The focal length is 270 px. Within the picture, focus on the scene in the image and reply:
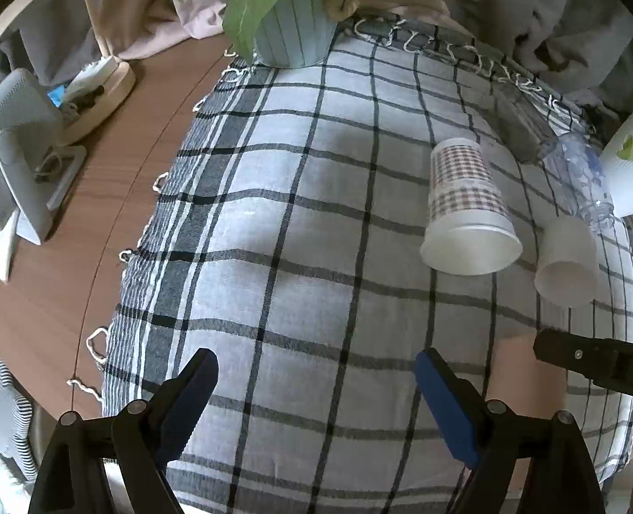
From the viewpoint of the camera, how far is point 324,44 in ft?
0.888

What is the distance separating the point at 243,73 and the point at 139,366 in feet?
1.137

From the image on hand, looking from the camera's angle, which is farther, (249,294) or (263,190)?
(263,190)

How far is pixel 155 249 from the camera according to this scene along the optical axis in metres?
0.205

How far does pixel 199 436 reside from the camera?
0.157 metres

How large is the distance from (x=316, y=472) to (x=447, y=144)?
0.271m

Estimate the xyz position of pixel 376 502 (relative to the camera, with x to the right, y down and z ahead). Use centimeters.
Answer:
(4.6, 18.4, 14.0)

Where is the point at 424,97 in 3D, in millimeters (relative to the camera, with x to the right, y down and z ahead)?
(131, -199, 277)

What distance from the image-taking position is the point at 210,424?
0.526ft

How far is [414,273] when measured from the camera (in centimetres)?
20.1

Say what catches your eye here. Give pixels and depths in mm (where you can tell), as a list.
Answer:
- pink cup (515, 370)
- sunflower vase (292, 24)
- wooden table (96, 197): 230 mm

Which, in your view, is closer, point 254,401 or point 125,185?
point 254,401

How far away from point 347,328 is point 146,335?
0.158 metres

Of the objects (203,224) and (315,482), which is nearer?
(315,482)

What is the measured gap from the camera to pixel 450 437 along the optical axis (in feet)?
0.215

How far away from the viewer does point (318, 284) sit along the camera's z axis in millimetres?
197

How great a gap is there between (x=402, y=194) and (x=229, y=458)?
254 mm

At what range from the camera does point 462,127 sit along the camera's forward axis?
26.2 cm
